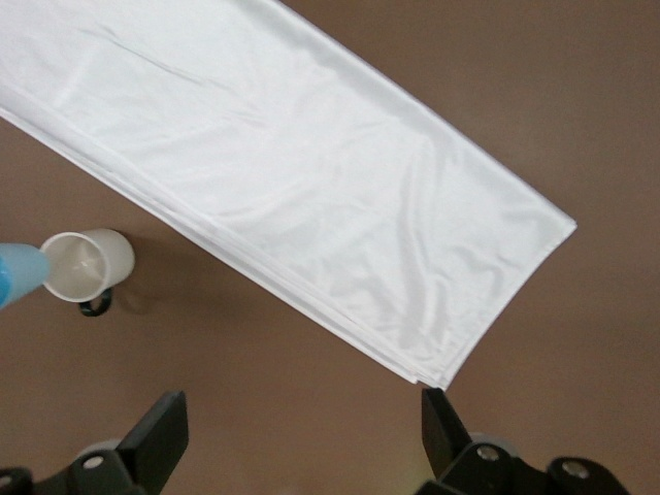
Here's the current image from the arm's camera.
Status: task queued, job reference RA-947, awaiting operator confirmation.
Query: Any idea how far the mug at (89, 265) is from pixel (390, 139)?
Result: 48.7 centimeters.
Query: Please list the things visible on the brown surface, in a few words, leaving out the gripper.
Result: White folded cloth, white mug, light blue object
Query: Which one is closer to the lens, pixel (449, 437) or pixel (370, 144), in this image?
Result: Pixel (449, 437).
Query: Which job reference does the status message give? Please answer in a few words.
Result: RA-947
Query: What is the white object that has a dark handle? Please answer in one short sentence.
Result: It is a mug.
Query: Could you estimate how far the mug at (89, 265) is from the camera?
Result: 59.8 centimeters.
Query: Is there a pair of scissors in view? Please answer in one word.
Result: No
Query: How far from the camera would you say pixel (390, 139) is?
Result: 57.4 centimeters.
